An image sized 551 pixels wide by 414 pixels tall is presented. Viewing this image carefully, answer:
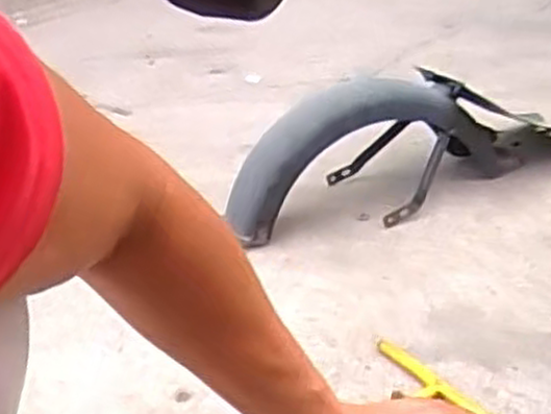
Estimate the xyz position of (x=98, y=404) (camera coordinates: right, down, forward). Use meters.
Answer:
(-0.179, 0.199, 0.815)

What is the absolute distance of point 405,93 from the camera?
43.17 inches

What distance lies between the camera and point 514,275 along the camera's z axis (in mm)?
934

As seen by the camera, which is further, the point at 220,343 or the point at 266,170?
the point at 266,170

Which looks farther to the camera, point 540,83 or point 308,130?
point 540,83

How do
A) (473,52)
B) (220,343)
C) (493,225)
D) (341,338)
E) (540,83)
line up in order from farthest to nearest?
(473,52) → (540,83) → (493,225) → (341,338) → (220,343)

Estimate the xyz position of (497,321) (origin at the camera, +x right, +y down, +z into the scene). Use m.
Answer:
(0.237, 0.122, 0.856)

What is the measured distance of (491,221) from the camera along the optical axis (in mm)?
1073

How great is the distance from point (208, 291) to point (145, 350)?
0.464 meters

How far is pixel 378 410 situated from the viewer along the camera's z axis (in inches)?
21.73

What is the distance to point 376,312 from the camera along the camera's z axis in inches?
35.66

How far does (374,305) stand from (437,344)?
10.9 centimetres

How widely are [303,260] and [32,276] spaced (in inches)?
29.38

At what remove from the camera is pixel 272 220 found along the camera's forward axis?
1.087 m

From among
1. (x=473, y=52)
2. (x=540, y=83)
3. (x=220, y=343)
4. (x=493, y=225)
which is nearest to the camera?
(x=220, y=343)

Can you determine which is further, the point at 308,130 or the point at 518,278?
the point at 308,130

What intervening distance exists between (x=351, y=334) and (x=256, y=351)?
1.320 feet

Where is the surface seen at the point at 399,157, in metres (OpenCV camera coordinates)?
(0.207, -0.082, 1.336)

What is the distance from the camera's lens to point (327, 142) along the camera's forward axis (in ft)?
3.502

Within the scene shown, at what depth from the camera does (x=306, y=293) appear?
0.971 meters

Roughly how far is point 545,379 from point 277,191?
446 mm

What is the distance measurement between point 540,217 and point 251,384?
26.85 inches

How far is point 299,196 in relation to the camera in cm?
122.3
